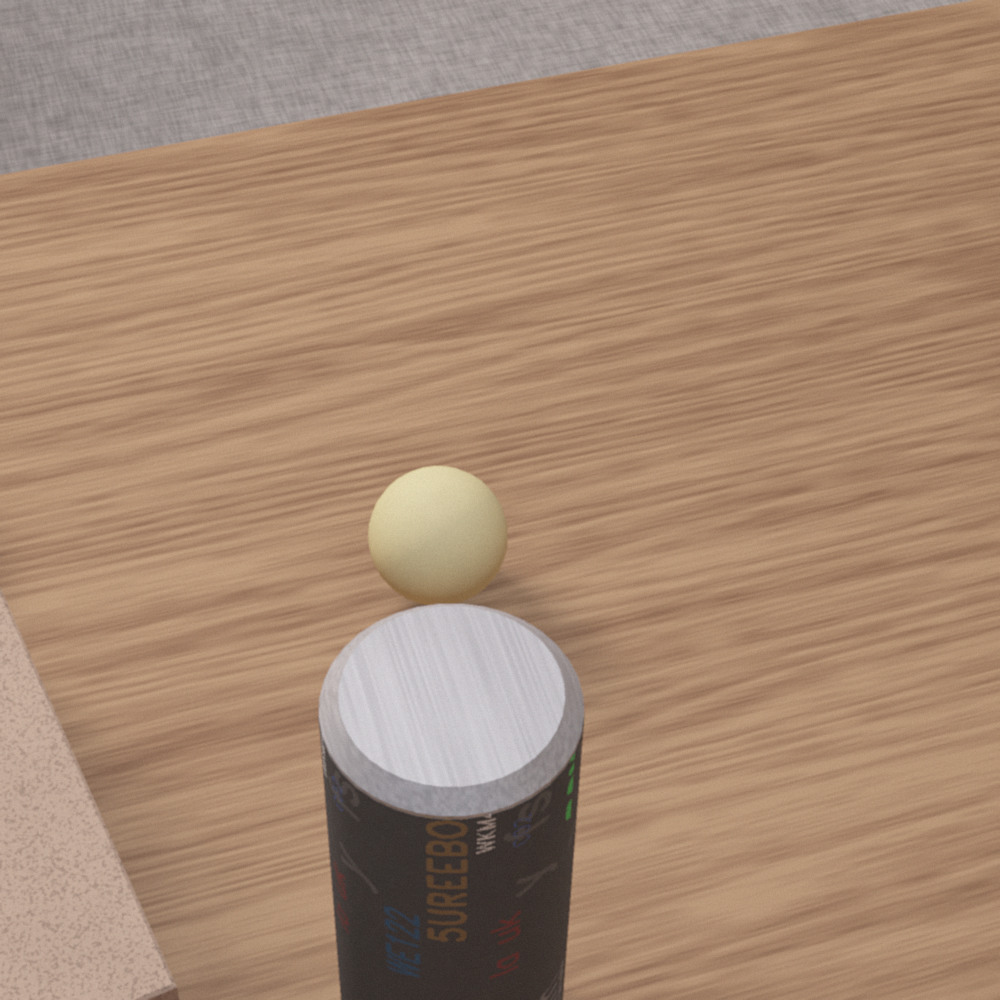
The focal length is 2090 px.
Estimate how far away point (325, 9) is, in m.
2.223
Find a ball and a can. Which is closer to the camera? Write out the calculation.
Ball: pixel (438, 535), depth ≈ 57.6 cm
Can: pixel (451, 806), depth ≈ 39.9 cm
Depths: 39.9 < 57.6
Closer to the camera: can
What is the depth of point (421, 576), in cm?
58.0
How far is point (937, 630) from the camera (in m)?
0.601
